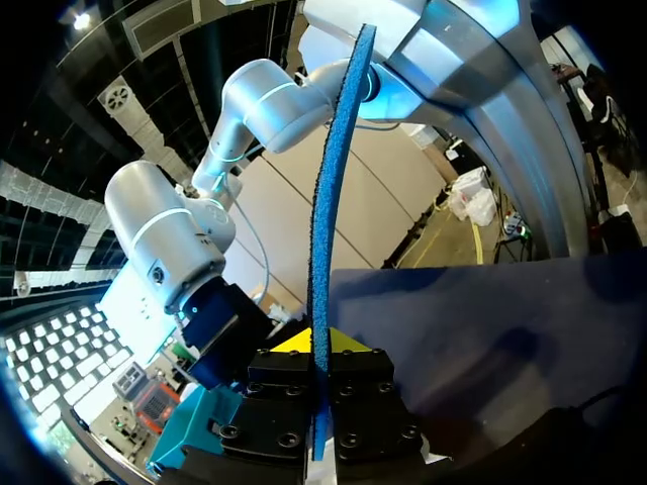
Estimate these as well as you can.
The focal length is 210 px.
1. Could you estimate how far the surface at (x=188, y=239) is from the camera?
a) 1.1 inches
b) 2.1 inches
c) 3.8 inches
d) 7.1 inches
d
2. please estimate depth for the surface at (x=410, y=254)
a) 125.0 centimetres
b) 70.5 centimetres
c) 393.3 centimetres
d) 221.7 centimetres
d
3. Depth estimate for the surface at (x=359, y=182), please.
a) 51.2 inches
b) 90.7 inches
b
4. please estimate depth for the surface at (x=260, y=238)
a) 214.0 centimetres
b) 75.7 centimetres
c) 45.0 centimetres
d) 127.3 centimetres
a
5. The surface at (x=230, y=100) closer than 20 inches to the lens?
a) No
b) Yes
b
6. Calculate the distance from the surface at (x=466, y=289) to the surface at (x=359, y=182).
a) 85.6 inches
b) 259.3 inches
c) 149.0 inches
a
